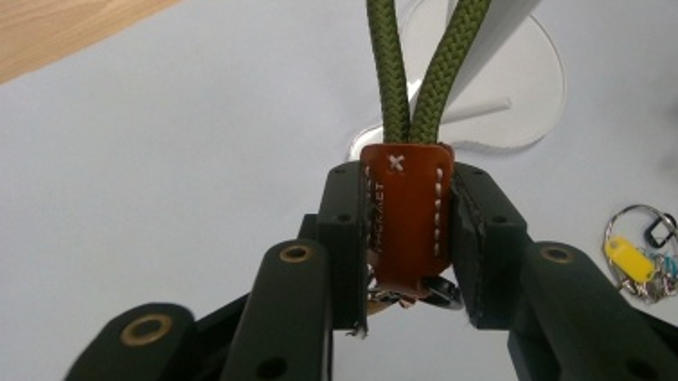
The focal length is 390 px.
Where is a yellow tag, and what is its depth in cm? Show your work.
Location: (626, 256)
Opposite edges: (608, 241), (650, 278)
Size in pixels = sqrt((650 - 608)^2 + (278 - 241)^2) = 56 px
True size ≈ 4.7 cm
Distance = focal length * true size / size in pixels = 390 * 4.7 / 56 = 32.7 cm
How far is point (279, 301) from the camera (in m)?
0.063
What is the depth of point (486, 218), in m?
0.080
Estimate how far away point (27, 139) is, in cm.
25.2
